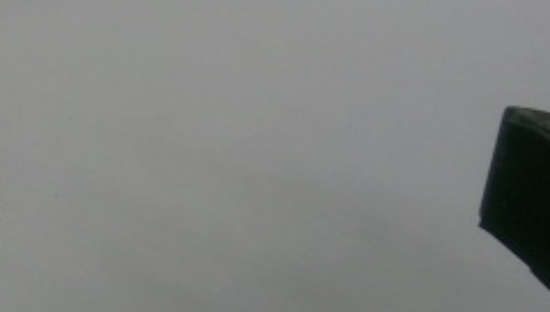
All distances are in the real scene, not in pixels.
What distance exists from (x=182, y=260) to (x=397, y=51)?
0.507ft

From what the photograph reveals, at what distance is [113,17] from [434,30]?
0.563ft

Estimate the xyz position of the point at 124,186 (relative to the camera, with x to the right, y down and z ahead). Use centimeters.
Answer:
(-5.8, 1.2, 18.8)

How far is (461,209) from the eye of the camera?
0.635 feet

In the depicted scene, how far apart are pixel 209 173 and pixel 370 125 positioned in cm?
7.3

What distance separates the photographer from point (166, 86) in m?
0.230

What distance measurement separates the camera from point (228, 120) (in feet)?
0.712

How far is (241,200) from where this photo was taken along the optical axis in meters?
0.189

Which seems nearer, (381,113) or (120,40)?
(381,113)

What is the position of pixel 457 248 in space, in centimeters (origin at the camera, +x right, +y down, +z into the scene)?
(6.1, 3.1, 18.2)

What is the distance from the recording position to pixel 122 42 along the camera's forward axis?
0.250m

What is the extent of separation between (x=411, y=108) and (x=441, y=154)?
2.8cm

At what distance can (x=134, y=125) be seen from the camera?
21.1cm

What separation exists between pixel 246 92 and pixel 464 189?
9.8 centimetres

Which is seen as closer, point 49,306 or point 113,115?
point 49,306

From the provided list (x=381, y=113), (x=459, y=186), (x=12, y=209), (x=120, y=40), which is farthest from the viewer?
(x=120, y=40)

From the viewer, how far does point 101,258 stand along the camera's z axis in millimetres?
167

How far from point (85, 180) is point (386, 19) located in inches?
7.07

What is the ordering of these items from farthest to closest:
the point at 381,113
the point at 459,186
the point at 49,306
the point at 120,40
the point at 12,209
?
the point at 120,40 → the point at 381,113 → the point at 459,186 → the point at 12,209 → the point at 49,306

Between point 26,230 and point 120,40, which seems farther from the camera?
point 120,40

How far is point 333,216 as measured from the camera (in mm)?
187

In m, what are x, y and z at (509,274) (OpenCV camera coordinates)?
(0.075, 0.038, 0.177)

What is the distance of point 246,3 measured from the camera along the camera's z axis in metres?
0.281
